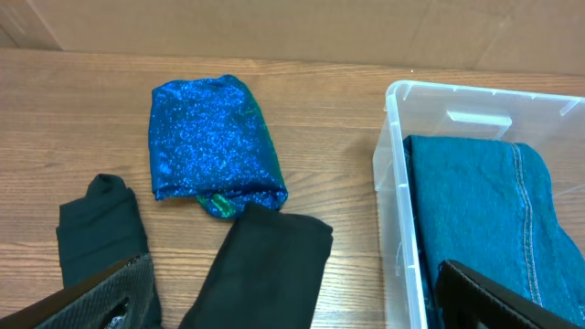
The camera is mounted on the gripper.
Operator: Is the sparkly blue garment located at (214,161) narrow enough for a parallel gripper with a 7 cm stroke? Yes or no?
Robot: no
Operator: Horizontal direction for moving the black garment located at (101,229) to the container located at (535,119)? (left/right)
Robot: right
Operator: Seen from the wrist camera, is moving the sparkly blue garment located at (214,161) toward the black garment located at (101,229) a move to the right or to the left?
Robot: left
Operator: Vertical direction only, in the image: which way is the black garment located at (101,229) from the sparkly blue garment located at (214,161), up or down?
Robot: down
Operator: In screen terms, is the container located at (535,119) up or down from the black garment located at (101,229)?
Robot: up
